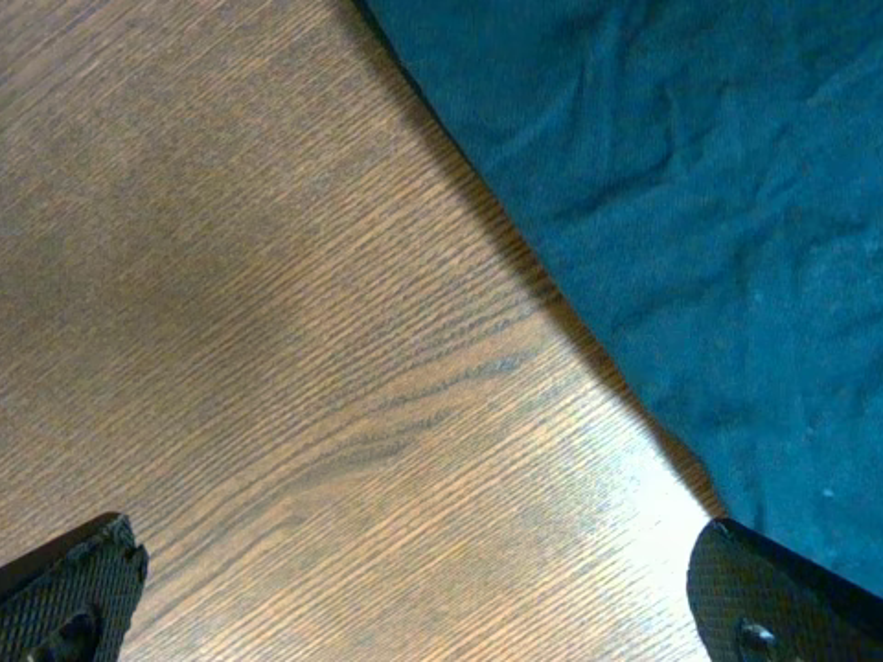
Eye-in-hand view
[request] What is the two-direction offset between the gripper axis and the navy garment at pixel 736,153, in cm? Format: JSON Use signs: + is left and up.
[reply] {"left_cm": -10.0, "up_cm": 4.4}
[request] Along the approach axis, how far is the navy garment at pixel 736,153 ahead of the jaws, in cm? Format: JSON
[reply] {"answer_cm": 12.0}
